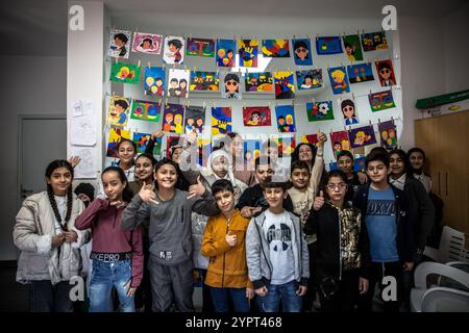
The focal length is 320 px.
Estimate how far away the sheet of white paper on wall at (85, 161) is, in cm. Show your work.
Opposite edges: (82, 147), (82, 178)
Actual size ~ 29.1 cm
Size in the image = 178 - 147 = 31 px
Distance = focal length * actual size / size in the image = 320 * 29.1 / 31 = 300.4 cm
